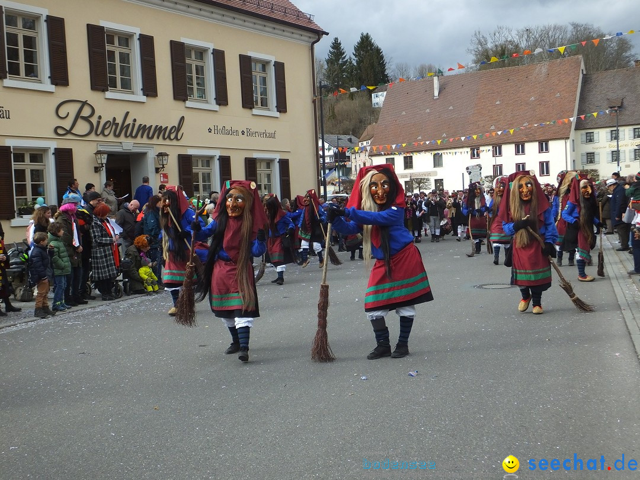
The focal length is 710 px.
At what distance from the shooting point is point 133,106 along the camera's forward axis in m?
19.4

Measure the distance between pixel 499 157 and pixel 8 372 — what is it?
59382 millimetres

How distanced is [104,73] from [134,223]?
21.4 ft

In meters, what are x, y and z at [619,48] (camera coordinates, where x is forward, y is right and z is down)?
(66.75, 28.31, -18.11)

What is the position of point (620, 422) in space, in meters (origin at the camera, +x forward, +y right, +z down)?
(4.61, 1.96, 1.19)

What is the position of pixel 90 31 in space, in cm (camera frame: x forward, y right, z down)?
(1797, -584, -531)

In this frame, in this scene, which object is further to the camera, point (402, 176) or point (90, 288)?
point (402, 176)

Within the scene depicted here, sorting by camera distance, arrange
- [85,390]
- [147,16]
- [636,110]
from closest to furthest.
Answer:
[85,390], [147,16], [636,110]

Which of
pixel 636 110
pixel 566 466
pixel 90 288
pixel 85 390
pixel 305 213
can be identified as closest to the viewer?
pixel 566 466

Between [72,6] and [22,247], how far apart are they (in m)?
6.89

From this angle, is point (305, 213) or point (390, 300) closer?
point (390, 300)

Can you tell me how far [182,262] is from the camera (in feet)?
31.5

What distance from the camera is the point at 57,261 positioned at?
10.6 meters

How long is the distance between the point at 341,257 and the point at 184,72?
23.8ft

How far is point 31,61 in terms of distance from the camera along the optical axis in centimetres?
1695

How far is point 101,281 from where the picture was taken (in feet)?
39.6

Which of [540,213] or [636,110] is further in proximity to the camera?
[636,110]

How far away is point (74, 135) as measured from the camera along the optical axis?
1780 centimetres

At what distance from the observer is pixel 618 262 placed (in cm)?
1466

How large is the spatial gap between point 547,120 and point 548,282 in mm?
54002

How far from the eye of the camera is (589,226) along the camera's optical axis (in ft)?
39.5

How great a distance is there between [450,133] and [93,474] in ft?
201

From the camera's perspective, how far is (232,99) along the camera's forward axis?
887 inches
